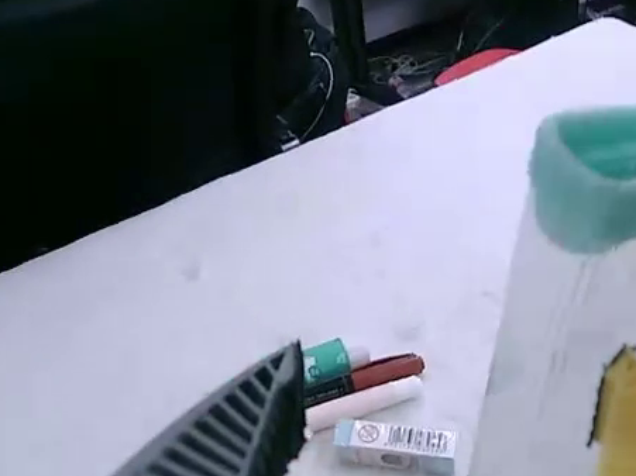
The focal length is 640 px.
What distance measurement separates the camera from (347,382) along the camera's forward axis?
356 mm

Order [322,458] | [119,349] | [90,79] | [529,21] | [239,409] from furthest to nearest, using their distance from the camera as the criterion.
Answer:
[529,21]
[90,79]
[119,349]
[322,458]
[239,409]

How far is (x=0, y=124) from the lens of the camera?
0.524 m

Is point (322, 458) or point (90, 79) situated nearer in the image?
point (322, 458)

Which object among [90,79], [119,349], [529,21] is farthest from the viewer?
[529,21]

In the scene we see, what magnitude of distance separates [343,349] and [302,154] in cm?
25.0

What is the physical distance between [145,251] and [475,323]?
0.836 ft

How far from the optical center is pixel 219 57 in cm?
58.5

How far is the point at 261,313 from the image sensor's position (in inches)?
16.49

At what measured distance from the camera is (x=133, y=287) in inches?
18.07

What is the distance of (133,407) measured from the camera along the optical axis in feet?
1.223

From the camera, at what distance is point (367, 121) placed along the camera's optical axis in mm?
600

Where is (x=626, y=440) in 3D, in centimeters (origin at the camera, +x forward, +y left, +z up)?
(10.4, -5.1, -3.3)

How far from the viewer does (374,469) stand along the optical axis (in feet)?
1.029

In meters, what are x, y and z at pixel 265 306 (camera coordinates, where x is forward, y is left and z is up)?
(0.424, 0.035, -0.045)

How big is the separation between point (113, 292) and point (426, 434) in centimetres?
25.5

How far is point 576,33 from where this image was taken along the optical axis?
716mm

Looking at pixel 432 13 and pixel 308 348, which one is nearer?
pixel 308 348

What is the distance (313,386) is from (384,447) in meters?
0.063

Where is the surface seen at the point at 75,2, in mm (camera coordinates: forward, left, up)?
(473, 176, 172)

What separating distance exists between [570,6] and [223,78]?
6.689 feet

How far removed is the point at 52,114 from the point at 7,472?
29.6cm
